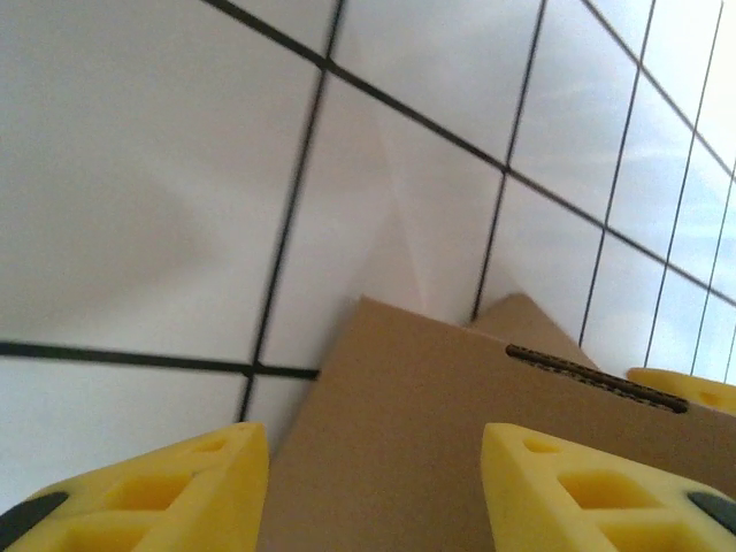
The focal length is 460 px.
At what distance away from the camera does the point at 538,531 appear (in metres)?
0.064

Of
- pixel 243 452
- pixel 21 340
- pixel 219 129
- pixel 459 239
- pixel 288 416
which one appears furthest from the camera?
pixel 459 239

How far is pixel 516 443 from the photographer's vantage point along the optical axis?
79 millimetres

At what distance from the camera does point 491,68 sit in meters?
0.192

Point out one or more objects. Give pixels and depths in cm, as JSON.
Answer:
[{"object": "paper box", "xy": [437, 392], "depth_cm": 13.4}]

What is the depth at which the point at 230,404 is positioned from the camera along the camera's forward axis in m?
0.140

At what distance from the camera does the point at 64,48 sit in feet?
0.345

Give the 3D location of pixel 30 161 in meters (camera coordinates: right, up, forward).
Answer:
(-0.077, 0.027, 0.104)

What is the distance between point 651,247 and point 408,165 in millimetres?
226

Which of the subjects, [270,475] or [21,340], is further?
[270,475]

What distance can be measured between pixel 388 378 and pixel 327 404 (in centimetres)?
2.3

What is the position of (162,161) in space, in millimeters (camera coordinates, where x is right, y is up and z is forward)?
(-54, 31, 120)

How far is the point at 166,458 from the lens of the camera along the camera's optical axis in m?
0.074

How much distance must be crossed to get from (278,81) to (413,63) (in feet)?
0.185

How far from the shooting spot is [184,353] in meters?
0.130

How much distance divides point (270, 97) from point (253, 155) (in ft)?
0.061

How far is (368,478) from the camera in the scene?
132mm

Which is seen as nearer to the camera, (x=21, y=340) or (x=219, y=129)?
(x=21, y=340)
